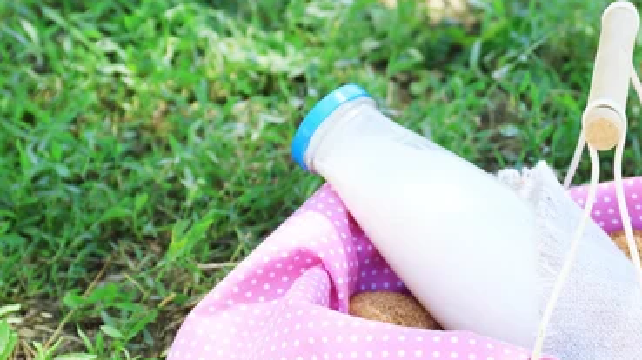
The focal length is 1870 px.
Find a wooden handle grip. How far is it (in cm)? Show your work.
Pixel: (611, 77)
Edge pixels: (599, 150), (623, 2)
Size in the image = sqrt((623 - 599)**2 + (150 - 2)**2) = 150 px
Real size ~ 6.9 cm
Distance from the camera = focal length * real size / size in the image = 1870 * 6.9 / 150 = 86.0 cm
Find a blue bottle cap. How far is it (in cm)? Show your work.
Pixel: (321, 119)
Edge pixels: (291, 152), (354, 84)
Size in the image = sqrt((354 - 291)**2 + (152 - 84)**2) = 93 px
Real size ~ 4.9 cm
Distance from the camera = focal length * real size / size in the image = 1870 * 4.9 / 93 = 98.5 cm
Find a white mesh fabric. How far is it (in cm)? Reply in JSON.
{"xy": [618, 317], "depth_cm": 96.2}
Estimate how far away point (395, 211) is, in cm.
98.4
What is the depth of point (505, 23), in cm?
131.5
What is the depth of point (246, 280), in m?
0.984
